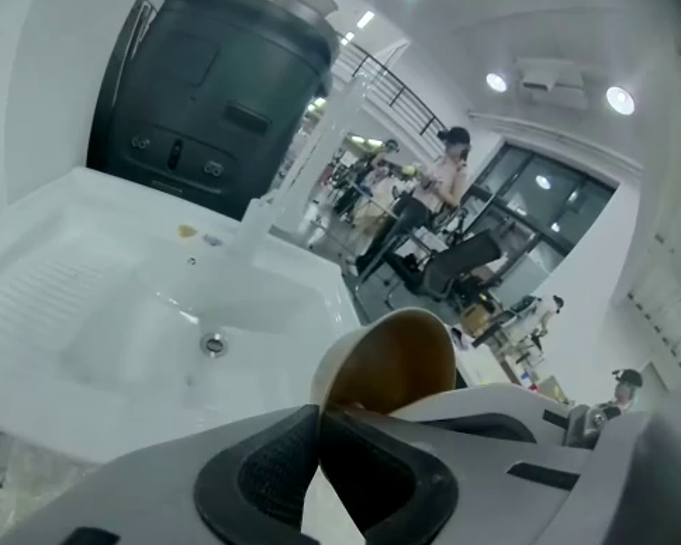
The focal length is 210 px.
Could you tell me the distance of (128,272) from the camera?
0.949ft

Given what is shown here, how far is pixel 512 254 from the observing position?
13.161 ft

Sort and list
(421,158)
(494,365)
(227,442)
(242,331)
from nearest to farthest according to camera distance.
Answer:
(227,442), (242,331), (494,365), (421,158)

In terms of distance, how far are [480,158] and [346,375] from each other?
6.559 m

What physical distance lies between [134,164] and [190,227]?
35.8cm

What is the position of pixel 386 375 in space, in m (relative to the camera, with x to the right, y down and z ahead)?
(0.033, 0.070, 0.137)

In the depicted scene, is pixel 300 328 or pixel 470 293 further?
pixel 470 293

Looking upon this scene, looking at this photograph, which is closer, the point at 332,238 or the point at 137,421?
the point at 137,421

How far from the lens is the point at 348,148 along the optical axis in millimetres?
3990

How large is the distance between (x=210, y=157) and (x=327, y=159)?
1.700 ft

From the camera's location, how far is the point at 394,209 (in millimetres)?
1867

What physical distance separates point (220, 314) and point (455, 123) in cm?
683.5

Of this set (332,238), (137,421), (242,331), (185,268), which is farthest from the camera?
(332,238)

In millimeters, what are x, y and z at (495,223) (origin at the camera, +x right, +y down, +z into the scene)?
(3566, -1202, 4472)

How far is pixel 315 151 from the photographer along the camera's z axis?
0.583 ft

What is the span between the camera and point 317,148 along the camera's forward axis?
0.177 m

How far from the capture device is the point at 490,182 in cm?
473.9

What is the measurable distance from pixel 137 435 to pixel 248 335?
302 millimetres

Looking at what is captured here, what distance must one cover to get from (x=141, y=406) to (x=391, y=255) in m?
1.649

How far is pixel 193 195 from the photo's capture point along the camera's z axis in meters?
0.539

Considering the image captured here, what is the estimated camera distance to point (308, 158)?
0.591 feet

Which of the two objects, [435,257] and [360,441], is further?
[435,257]

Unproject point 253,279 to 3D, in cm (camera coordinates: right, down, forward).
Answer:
(-18.3, 1.2, 43.2)
